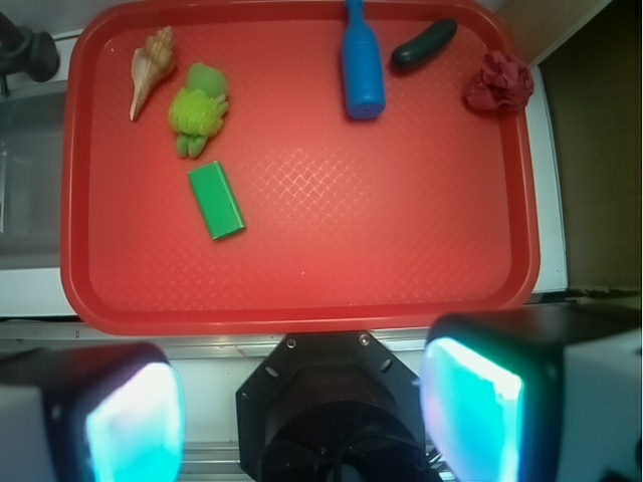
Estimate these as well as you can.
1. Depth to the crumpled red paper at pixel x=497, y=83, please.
Approx. 10.4 inches.
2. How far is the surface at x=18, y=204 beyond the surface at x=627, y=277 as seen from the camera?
Approx. 2.0 inches.
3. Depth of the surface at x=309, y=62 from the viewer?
Approx. 11.9 inches.
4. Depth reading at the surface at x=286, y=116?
Approx. 11.7 inches.
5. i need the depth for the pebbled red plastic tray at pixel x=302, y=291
Approx. 11.3 inches.
